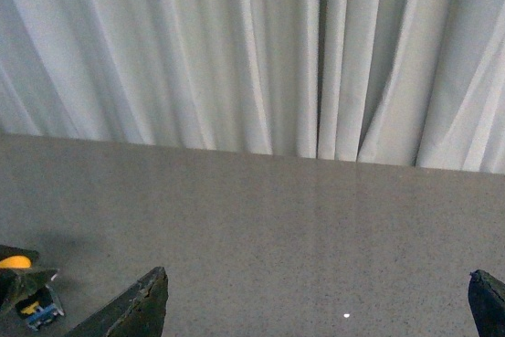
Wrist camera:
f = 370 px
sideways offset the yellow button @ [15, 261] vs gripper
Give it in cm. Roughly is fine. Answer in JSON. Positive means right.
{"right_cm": -27}

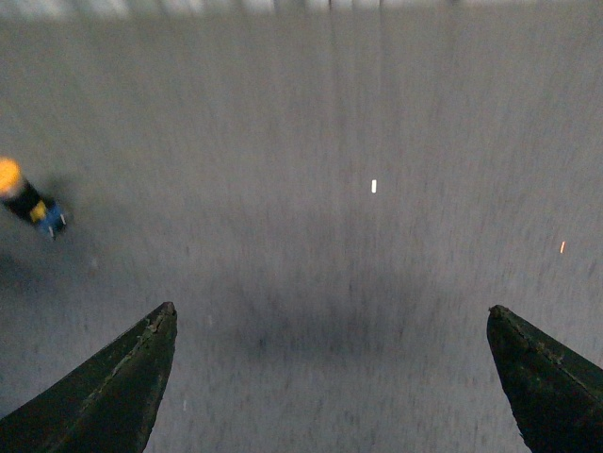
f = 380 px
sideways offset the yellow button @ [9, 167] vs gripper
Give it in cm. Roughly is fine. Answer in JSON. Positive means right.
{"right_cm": -26}

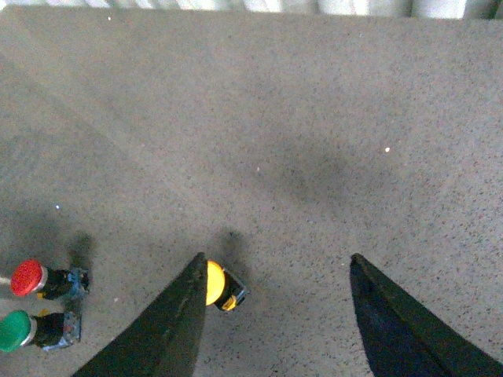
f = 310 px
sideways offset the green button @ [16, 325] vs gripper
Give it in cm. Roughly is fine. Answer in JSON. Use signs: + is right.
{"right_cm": -25}

